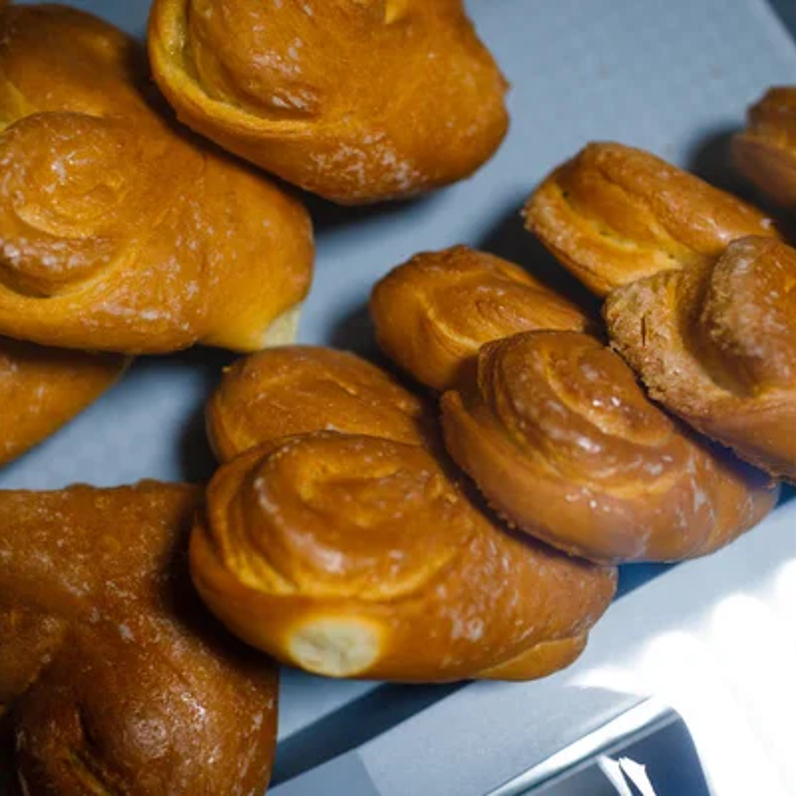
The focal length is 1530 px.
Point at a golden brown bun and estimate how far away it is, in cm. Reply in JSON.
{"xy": [383, 568], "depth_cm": 42.6}
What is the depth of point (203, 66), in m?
0.490
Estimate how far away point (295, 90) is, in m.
0.487
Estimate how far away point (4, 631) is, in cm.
48.2
